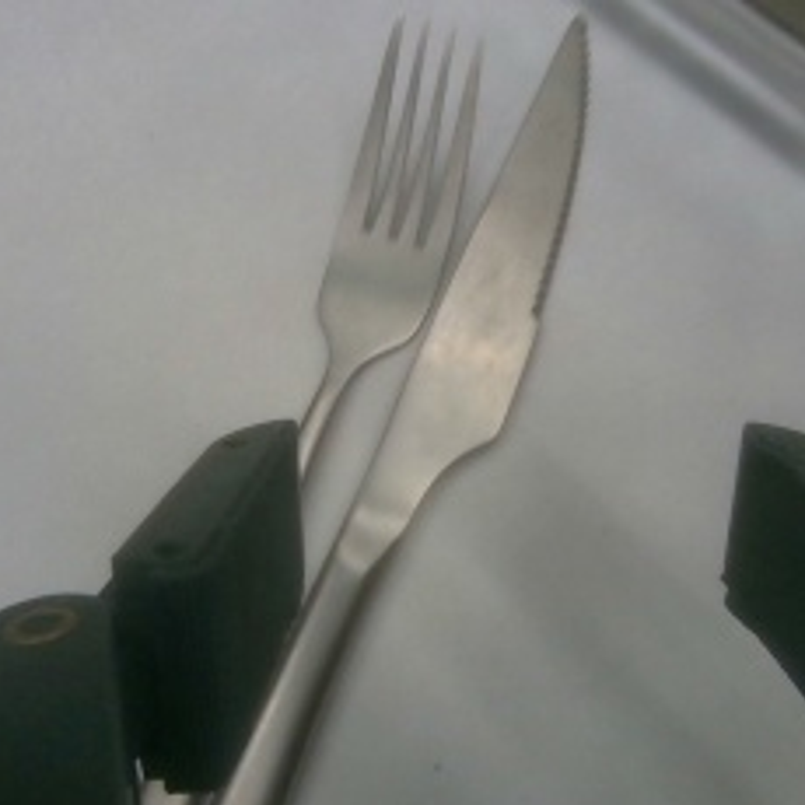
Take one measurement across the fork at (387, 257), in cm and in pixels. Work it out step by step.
Physical size: about 2.4 cm
Edges: (333, 243), (441, 272)
Size in pixels = sqrt((441 - 333)^2 + (272 - 243)^2) = 112 px
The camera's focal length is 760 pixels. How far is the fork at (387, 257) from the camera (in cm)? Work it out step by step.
Depth = focal length * physical size / size in pixels = 760 * 2.4 / 112 = 16.3 cm
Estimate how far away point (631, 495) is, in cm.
14.5
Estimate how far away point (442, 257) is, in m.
0.16
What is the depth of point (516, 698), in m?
0.14
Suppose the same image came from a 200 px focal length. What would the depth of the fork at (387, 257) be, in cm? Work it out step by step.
Depth = focal length * physical size / size in pixels = 200 * 2.4 / 112 = 4.3 cm
